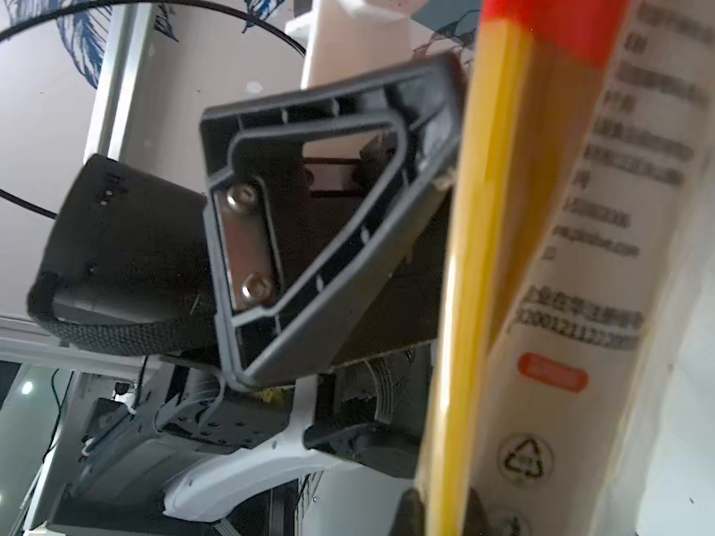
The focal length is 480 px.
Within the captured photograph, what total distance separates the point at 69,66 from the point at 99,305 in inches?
16.99

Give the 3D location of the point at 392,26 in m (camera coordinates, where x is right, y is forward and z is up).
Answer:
(0.014, 0.171, 0.083)

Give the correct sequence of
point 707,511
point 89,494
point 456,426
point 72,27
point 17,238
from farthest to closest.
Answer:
point 17,238 → point 72,27 → point 89,494 → point 707,511 → point 456,426

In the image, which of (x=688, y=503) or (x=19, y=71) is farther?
(x=19, y=71)

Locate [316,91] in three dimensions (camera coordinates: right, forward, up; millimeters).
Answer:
(-7, 100, 34)

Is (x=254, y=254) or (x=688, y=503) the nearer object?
(x=254, y=254)

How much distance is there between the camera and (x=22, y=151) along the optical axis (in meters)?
0.562

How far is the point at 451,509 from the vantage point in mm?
73

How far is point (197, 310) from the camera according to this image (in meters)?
0.208

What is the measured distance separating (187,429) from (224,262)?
7.18 inches

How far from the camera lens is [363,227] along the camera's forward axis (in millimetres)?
95

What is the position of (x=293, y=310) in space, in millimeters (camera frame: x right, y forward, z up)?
(-13, 110, -8)

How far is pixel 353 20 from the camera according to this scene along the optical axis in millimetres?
165

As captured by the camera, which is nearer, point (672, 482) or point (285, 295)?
point (285, 295)

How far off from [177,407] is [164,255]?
107 mm

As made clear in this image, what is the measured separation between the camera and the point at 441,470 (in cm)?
7.4

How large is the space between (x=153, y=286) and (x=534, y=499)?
0.162m

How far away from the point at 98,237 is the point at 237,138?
98mm

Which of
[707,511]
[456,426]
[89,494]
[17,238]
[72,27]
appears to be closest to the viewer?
[456,426]

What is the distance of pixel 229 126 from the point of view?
0.400 ft

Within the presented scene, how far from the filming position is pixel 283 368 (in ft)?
0.385

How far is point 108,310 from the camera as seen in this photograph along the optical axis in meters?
0.199

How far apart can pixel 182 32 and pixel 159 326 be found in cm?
40.7
